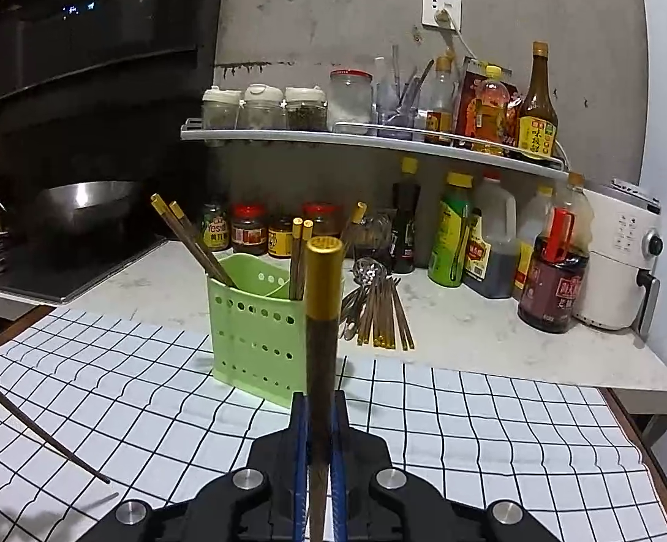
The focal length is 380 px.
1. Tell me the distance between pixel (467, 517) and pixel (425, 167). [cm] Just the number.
78.7
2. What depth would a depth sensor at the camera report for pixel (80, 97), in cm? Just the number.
79.1
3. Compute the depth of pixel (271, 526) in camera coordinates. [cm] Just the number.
6.1
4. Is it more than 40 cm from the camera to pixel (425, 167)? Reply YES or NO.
YES.
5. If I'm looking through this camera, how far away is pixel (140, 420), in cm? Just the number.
33.5
